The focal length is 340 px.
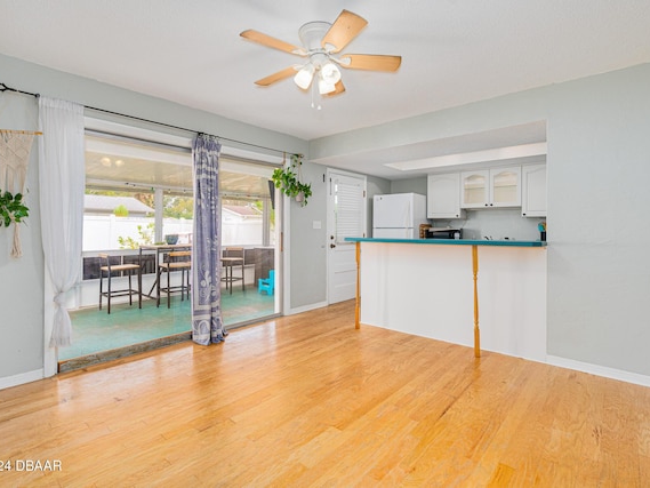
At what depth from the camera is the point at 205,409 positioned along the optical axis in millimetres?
2331

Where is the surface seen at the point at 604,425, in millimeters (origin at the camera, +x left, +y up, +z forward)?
(-1734, -1125, 2083)

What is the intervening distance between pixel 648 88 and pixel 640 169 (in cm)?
63

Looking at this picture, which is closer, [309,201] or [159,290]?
[159,290]

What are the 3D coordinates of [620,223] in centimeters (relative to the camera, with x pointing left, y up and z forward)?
(-240, 17, 273)

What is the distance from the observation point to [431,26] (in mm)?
2229

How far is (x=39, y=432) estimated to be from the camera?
2.09 meters

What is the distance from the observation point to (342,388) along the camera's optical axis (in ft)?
8.59

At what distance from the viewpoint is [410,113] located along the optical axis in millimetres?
3893

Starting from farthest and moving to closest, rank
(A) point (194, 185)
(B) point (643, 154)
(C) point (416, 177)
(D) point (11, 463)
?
(C) point (416, 177) → (A) point (194, 185) → (B) point (643, 154) → (D) point (11, 463)

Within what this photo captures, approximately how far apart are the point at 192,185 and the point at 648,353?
4426 mm

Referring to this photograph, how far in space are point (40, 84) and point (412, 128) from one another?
11.5ft

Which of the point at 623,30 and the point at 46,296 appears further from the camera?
the point at 46,296

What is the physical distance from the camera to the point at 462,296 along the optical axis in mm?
3569

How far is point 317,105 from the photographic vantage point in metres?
3.62

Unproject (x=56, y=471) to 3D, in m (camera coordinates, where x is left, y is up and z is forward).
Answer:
(1.33, -1.13, 1.75)

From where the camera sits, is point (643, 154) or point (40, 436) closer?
point (40, 436)

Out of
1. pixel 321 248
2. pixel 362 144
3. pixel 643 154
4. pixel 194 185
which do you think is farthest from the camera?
pixel 321 248

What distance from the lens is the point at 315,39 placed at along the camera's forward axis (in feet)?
7.44

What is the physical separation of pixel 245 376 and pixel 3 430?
1462 millimetres

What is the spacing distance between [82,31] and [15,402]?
259 cm

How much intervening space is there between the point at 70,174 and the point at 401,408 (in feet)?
10.5

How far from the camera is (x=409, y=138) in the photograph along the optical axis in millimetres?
4012
